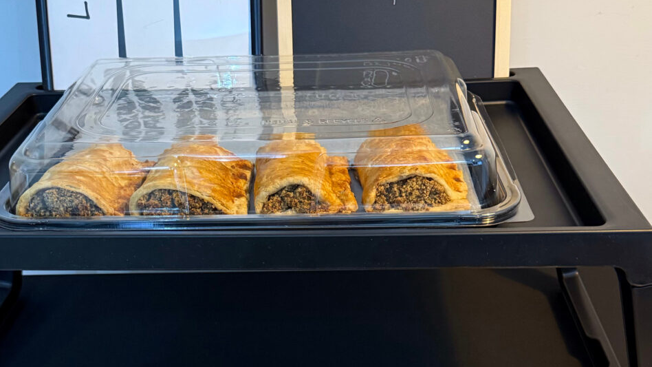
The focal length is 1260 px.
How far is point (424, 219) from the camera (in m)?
0.832
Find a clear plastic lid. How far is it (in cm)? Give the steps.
Location: (258, 145)
Endpoints: (15, 154), (488, 136)
Span in the image = sqrt((488 - 15)^2 + (154 - 136)^2) = 473 px
Physical span: about 33.0 cm
Depth = focal length * physical span / span in the image = 1260 * 33.0 / 473 = 87.9 cm
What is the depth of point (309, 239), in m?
0.801
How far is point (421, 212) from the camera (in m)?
0.833
